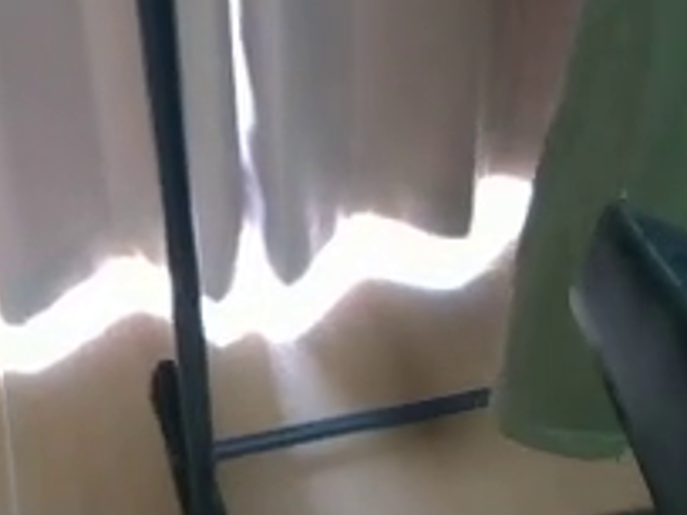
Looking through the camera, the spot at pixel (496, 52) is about 40.6 inches away.
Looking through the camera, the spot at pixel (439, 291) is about 45.1 inches away.
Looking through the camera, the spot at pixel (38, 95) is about 37.2 inches away.
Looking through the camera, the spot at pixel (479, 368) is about 42.7 inches away.
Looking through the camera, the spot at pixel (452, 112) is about 41.8 inches away.
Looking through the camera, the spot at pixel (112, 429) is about 39.8 inches away.
